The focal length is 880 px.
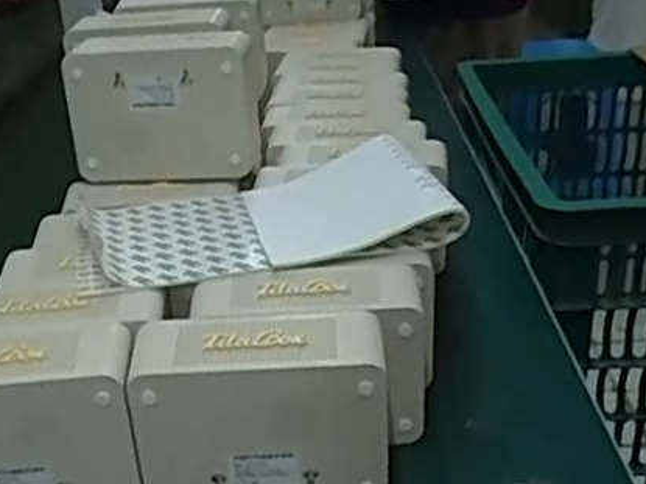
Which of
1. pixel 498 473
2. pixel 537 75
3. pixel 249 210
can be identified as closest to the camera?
pixel 498 473

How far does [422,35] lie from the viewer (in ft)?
4.513

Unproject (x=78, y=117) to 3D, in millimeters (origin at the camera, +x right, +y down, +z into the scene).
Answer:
(-185, -94, 656)

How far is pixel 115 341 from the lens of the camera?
48.3 cm

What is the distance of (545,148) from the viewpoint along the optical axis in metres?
1.191

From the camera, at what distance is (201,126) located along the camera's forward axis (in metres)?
0.663

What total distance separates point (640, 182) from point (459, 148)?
283 mm

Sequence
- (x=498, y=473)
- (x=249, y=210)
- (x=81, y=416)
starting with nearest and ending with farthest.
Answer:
1. (x=81, y=416)
2. (x=498, y=473)
3. (x=249, y=210)

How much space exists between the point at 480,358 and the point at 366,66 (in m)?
0.419

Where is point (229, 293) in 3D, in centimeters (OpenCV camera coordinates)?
(-5.6, 3.1, 52.3)

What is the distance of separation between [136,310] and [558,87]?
29.54 inches

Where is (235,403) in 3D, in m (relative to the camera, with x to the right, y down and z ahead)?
(-0.047, 0.087, 0.466)

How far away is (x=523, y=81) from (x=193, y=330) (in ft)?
2.435

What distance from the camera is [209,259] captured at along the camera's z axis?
559mm

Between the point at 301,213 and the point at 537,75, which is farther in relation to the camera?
the point at 537,75

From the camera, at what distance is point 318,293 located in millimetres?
515

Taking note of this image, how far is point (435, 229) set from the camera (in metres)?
0.576

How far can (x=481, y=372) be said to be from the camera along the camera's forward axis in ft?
1.995

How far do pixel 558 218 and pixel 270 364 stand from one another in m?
0.342

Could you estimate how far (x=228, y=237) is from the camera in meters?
0.585

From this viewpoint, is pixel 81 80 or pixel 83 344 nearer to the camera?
pixel 83 344

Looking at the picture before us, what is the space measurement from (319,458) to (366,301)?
9.3 cm

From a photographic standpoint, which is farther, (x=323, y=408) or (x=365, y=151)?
(x=365, y=151)
